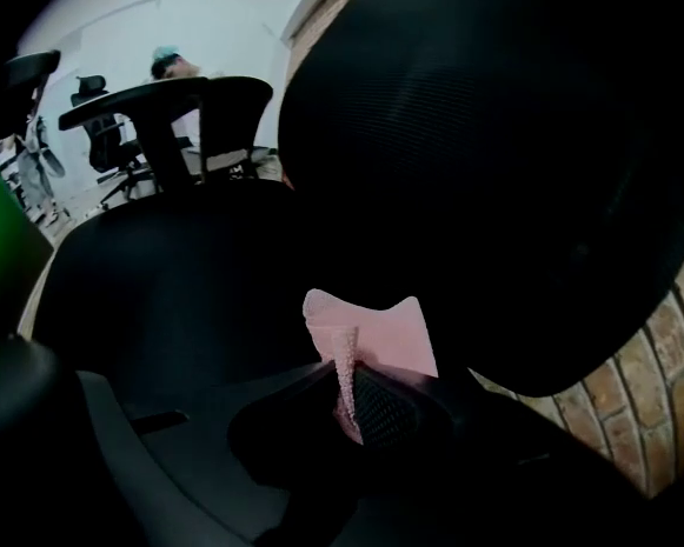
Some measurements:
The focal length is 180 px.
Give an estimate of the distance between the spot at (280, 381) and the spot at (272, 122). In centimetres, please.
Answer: 275.8
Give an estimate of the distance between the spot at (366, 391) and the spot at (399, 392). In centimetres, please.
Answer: 2.7
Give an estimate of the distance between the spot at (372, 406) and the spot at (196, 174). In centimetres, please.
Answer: 81.0
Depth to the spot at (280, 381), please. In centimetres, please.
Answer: 7.4
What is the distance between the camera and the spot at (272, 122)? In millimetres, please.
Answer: 1787
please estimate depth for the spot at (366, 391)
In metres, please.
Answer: 0.087
